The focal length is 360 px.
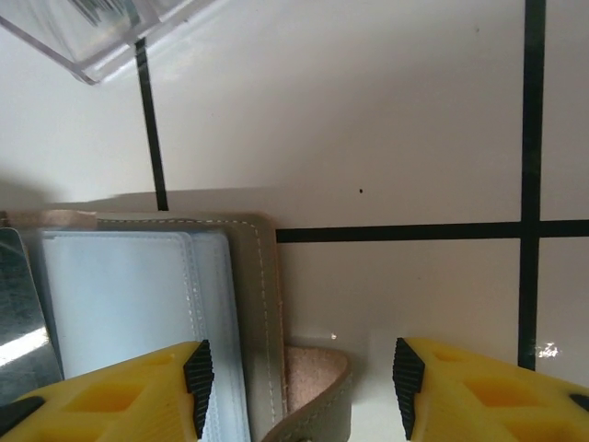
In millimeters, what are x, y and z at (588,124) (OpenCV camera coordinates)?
(63, -21, 77)

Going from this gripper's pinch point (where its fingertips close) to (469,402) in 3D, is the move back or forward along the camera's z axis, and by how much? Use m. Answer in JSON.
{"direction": "back", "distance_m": 0.032}

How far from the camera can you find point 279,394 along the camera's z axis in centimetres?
10.5

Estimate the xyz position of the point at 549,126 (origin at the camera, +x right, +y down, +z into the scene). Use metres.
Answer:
(0.056, -0.022, 0.079)

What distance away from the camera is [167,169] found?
0.11 metres

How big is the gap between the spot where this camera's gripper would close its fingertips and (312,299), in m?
0.02

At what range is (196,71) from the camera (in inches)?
3.93

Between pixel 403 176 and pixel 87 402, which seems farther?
pixel 403 176

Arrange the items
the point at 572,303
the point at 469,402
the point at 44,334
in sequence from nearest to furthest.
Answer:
the point at 469,402
the point at 572,303
the point at 44,334

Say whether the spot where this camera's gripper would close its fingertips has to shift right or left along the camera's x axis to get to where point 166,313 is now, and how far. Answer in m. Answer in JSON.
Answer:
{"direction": "left", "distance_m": 0.040}

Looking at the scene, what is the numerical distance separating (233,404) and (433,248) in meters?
0.07

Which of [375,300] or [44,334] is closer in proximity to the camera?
[375,300]

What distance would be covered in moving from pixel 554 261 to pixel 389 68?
2.34 inches

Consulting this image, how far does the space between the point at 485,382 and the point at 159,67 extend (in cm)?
11.2

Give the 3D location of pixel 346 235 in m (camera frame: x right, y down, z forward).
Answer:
(0.014, 0.003, 0.097)

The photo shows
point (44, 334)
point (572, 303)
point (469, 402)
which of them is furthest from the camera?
point (44, 334)

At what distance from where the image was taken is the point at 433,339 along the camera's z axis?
0.10 metres

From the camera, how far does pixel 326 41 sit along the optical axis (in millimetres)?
89

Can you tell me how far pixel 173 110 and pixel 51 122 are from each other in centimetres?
4.7

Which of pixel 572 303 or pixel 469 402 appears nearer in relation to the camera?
pixel 469 402

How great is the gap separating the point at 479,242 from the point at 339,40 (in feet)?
0.20

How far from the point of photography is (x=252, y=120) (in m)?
0.10

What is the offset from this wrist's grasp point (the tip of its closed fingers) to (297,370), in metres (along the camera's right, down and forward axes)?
(-0.001, 0.008, 0.013)

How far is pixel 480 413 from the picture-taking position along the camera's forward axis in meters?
0.06

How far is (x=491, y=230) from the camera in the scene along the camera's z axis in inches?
3.39

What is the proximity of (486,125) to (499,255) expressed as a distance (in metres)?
0.03

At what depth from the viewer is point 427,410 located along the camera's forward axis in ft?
0.23
